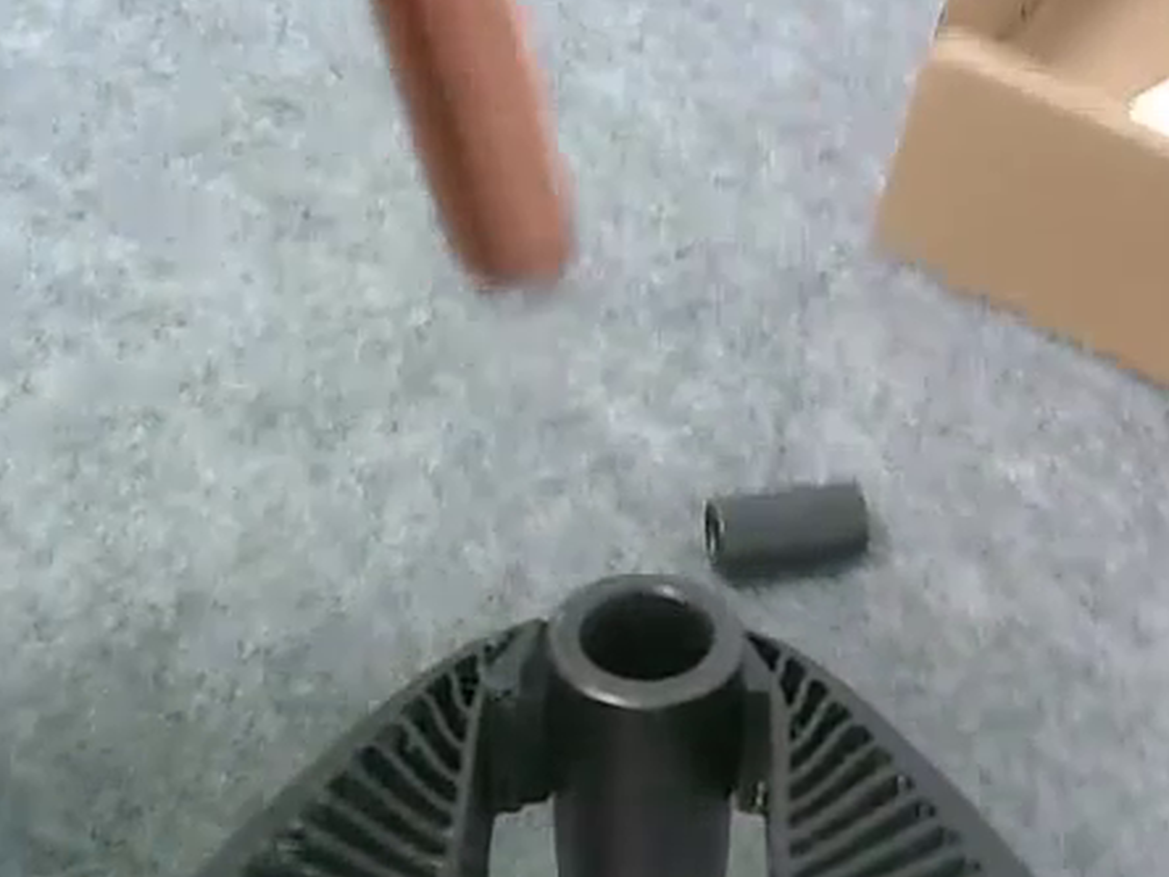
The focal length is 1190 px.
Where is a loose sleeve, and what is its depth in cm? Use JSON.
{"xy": [785, 530], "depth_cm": 25.5}
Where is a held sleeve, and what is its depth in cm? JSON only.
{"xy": [643, 791], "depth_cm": 11.8}
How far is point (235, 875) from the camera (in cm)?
8.9
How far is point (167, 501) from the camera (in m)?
0.257
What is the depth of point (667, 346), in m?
0.295
